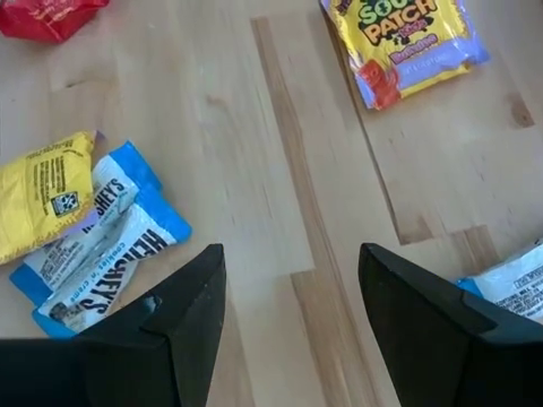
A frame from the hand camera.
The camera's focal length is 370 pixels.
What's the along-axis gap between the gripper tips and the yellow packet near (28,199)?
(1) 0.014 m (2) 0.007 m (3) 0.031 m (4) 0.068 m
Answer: (4)
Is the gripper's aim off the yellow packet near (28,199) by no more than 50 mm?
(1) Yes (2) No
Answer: (2)
